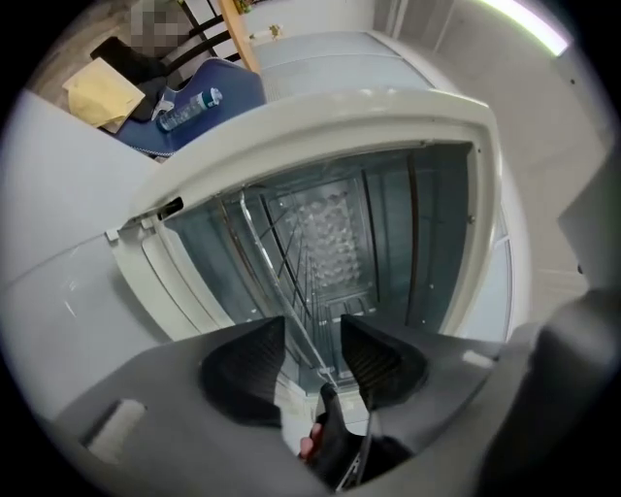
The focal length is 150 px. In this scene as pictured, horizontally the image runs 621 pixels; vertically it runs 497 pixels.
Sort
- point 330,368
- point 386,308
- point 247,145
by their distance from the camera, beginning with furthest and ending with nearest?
1. point 386,308
2. point 330,368
3. point 247,145

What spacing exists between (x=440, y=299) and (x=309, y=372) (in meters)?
0.255

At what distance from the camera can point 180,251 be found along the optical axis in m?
0.079

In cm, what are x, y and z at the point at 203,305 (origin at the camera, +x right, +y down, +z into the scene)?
(-8.1, 4.4, 8.7)

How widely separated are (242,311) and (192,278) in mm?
83

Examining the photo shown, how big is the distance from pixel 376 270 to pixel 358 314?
0.381ft

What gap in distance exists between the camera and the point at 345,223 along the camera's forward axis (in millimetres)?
322

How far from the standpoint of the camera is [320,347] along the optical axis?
0.275 metres

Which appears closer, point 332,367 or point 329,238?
point 332,367

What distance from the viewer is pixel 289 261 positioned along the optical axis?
32.1 cm

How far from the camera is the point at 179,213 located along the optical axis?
66 millimetres

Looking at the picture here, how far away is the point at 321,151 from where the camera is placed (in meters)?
0.058

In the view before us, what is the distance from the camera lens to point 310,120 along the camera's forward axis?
0.161 feet

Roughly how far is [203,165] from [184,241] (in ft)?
0.226

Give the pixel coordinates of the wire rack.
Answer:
(281, 260)

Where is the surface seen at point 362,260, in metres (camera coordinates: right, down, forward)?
(0.124, 0.039, 0.360)

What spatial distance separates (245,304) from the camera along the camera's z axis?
0.158 m

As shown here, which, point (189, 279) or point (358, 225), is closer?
point (189, 279)
